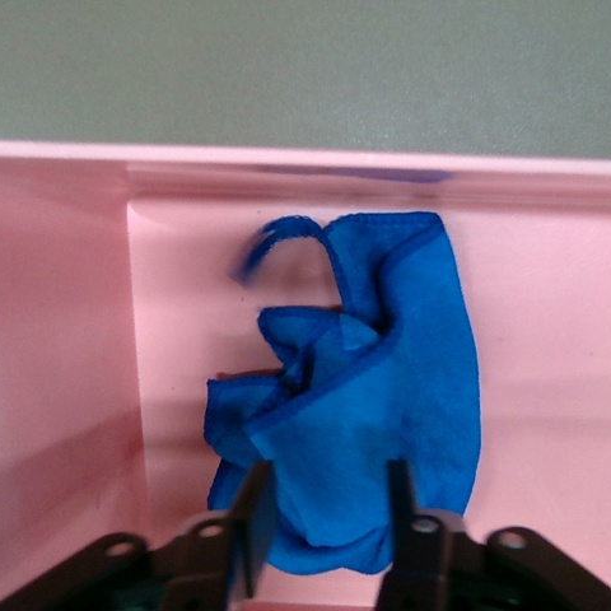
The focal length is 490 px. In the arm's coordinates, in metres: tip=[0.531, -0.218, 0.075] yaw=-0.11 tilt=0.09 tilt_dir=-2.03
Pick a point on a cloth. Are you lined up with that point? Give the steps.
Cloth: at (374, 387)
Going straight down, the gripper lands at: (338, 432)
Gap right in the image ≈ 0.015 m
Gap up in the image ≈ 0.019 m
Image right, in the arm's axes = (cos(yaw), sin(yaw)) = (cos(-0.11), sin(-0.11)) = (0.994, -0.110)
Image up, in the arm's axes = (-sin(yaw), cos(yaw)) = (0.110, 0.994)
Move = gap right * image right + gap up * image up = 0.015 * (0.994, -0.110) + 0.019 * (0.110, 0.994) = (0.017, 0.017) m
Target = tip + move = (0.531, -0.218) + (0.017, 0.017) = (0.548, -0.201) m
Distance to move = sqrt(0.017^2 + 0.017^2) = 0.024 m
Lined up (within 0.02 m)? 0.024 >= 0.02, so no
